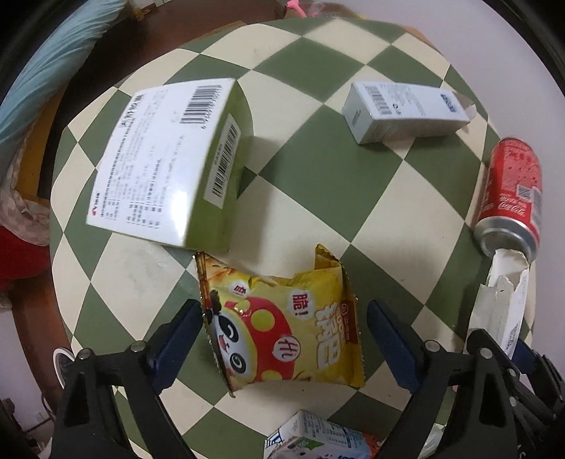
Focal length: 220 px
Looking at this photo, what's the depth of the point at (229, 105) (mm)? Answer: Close to 83 mm.
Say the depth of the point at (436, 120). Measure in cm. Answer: Somewhere near 10.7 cm.
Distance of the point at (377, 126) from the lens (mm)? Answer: 113 mm, roughly.
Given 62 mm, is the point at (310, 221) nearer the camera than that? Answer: no
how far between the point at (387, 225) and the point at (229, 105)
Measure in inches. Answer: I'd say 4.6 in.
